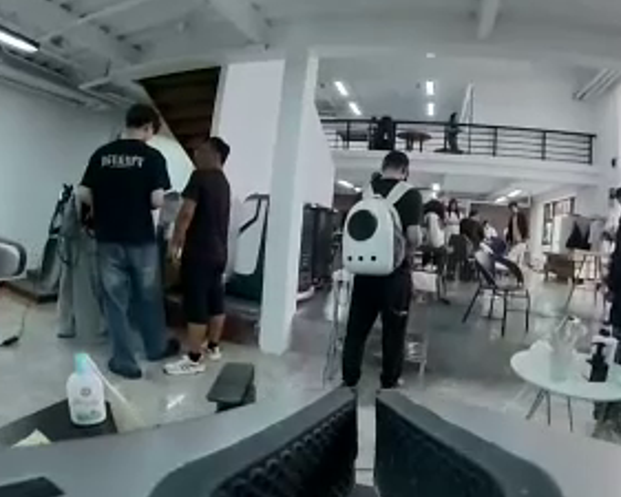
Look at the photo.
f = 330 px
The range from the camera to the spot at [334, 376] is 232 cm.
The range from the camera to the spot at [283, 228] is 264 cm.
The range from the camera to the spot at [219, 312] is 255 cm.
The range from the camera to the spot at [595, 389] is 82 cm.
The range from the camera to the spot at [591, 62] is 183 cm.
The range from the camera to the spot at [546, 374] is 96 cm.
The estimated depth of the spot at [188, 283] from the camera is 237 cm.
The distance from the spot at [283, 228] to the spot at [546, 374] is 206 cm.
